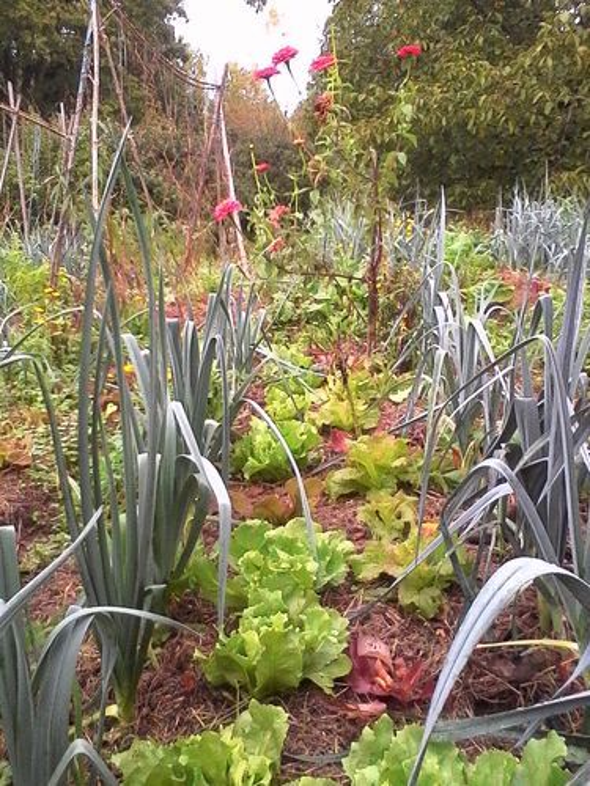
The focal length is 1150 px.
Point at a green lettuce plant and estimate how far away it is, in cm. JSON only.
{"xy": [269, 561], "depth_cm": 174.6}
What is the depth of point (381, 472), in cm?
214.5
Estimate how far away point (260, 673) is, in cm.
159.7
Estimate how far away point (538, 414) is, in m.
1.676
